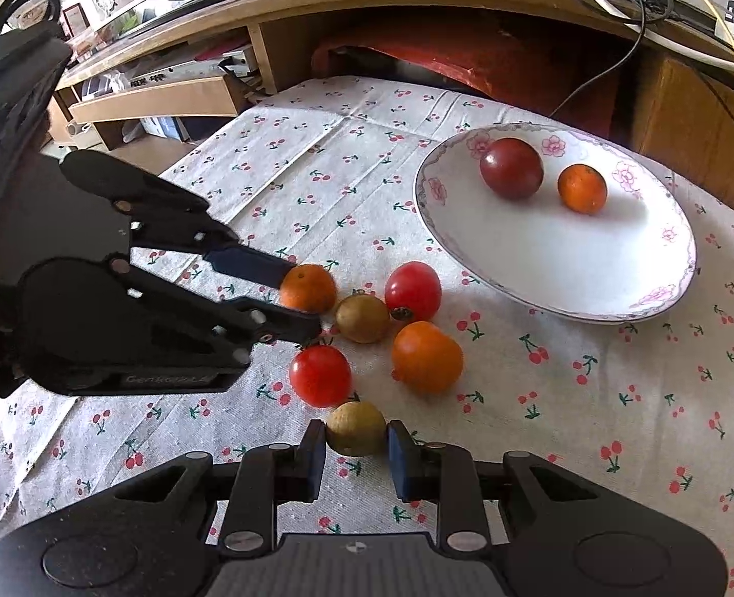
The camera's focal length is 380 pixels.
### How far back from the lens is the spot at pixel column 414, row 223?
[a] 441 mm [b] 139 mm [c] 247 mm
[c]

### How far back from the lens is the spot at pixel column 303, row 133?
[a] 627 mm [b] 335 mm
[b]

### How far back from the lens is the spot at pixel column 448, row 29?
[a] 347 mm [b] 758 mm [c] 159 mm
[a]

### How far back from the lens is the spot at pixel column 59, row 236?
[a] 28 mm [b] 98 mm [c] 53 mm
[b]

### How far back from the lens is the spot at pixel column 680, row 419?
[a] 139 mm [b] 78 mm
[a]

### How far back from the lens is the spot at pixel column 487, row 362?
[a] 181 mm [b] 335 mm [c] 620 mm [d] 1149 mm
[a]

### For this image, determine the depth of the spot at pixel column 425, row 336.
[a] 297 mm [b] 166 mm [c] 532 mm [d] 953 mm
[b]

